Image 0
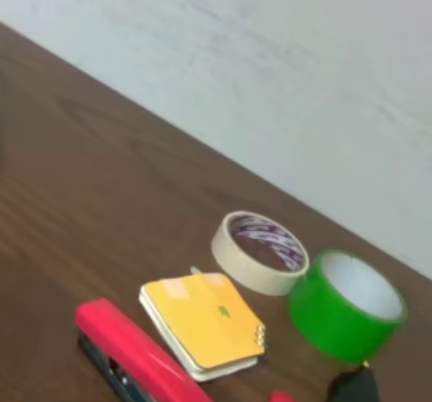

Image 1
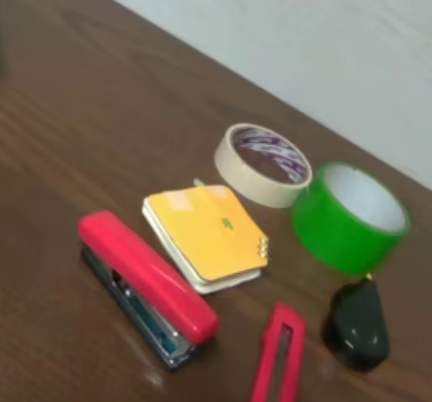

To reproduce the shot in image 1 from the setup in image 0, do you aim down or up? down
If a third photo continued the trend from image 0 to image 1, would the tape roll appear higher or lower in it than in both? higher
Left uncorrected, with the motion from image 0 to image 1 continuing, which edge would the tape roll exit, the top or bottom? top
